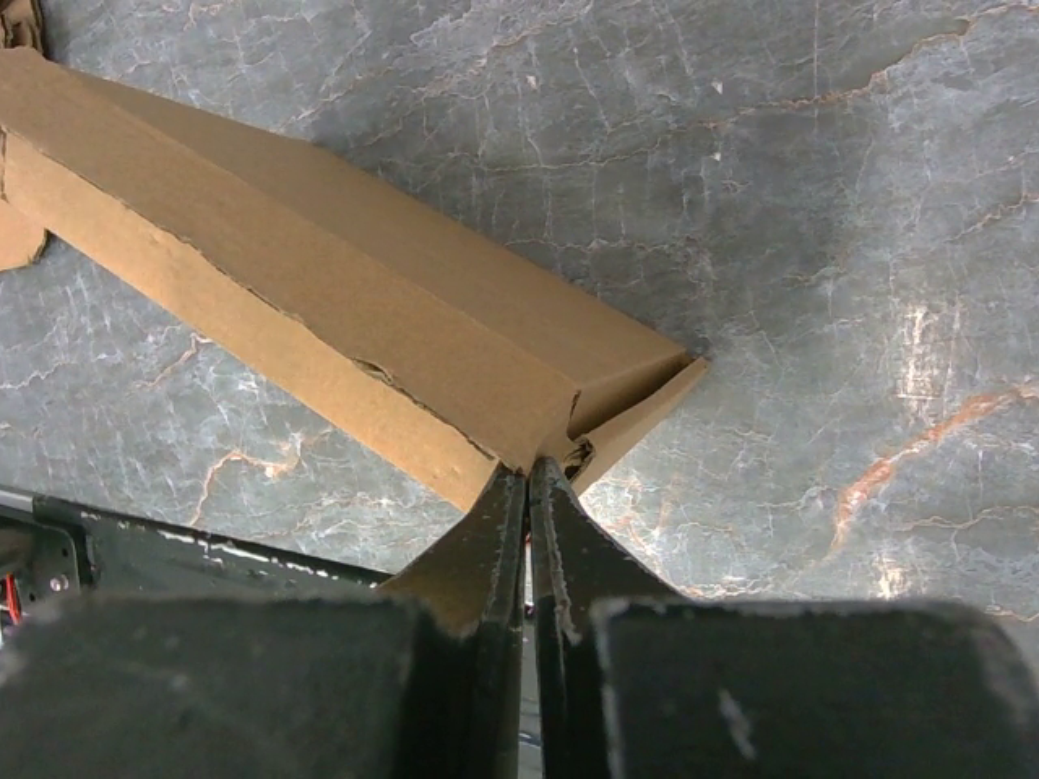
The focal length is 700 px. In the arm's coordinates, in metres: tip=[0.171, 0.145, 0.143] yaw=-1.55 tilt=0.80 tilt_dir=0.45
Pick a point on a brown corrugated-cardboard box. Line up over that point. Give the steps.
Brown corrugated-cardboard box: pixel (450, 352)
Going straight down, the gripper lands at: (674, 377)
Error right in the picture ≈ -0.019 m
Error up in the picture ≈ 0.023 m
Picture right, in the arm's axes = (cos(yaw), sin(yaw)) = (cos(-1.55), sin(-1.55)) = (0.021, -1.000)
Picture up, in the arm's axes = (-sin(yaw), cos(yaw)) = (1.000, 0.021)
Move = error right × picture right + error up × picture up = -0.019 × (0.021, -1.000) + 0.023 × (1.000, 0.021) = (0.023, 0.019) m
Goal = tip + move = (0.171, 0.145) + (0.023, 0.019) = (0.194, 0.164) m
Length of the move = √(0.023² + 0.019²) = 0.030 m
Lined up already (within 0.02 m)? 0.030 ≥ 0.02, so no
